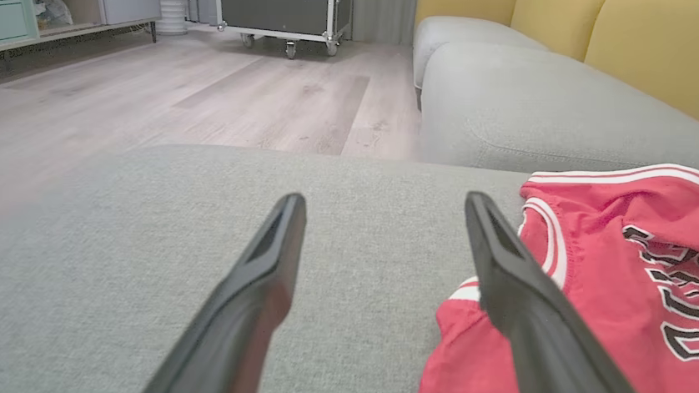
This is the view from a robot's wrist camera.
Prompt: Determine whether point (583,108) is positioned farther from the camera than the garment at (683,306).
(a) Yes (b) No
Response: a

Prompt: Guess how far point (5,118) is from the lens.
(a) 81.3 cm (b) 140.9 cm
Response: b

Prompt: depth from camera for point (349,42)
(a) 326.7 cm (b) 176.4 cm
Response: a

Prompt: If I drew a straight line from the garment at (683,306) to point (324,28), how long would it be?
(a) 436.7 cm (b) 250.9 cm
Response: b

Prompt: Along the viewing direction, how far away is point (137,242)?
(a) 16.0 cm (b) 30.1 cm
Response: b

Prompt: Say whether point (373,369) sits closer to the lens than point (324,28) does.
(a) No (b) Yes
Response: b

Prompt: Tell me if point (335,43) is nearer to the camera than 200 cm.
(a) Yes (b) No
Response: b

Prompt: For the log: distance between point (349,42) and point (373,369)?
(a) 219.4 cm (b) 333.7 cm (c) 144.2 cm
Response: b

